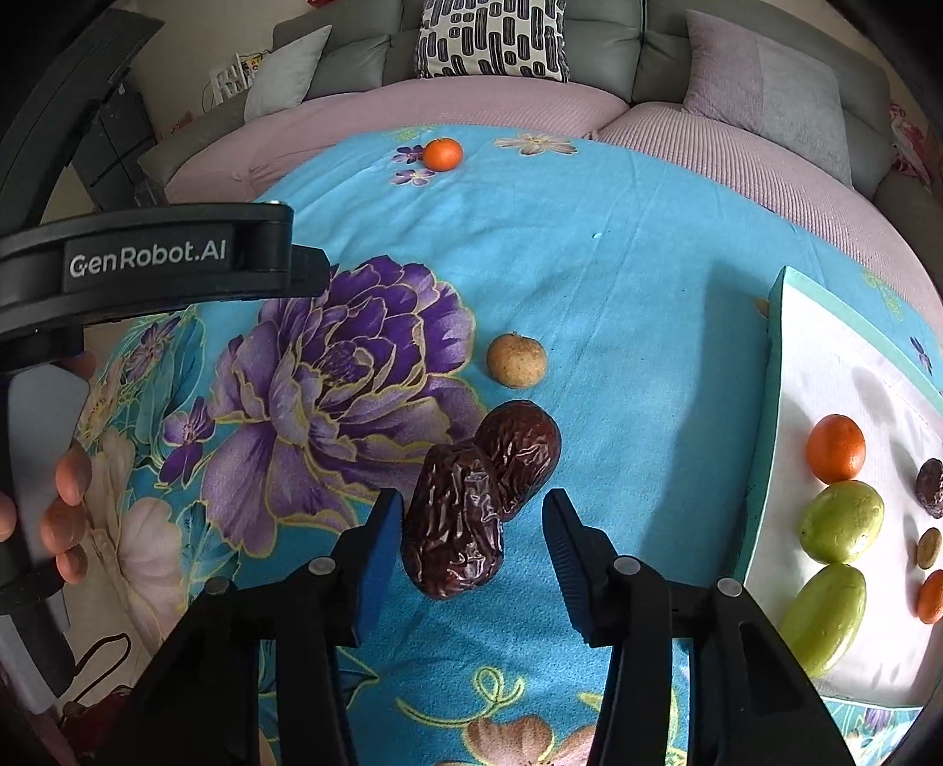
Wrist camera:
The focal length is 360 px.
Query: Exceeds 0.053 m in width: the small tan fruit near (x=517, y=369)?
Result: No.
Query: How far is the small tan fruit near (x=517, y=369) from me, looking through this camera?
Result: Somewhere near 15.5 cm.
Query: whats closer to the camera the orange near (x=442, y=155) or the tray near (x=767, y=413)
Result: Pretty sure it's the tray.
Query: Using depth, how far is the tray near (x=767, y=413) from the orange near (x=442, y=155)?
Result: 33.4 cm or so.
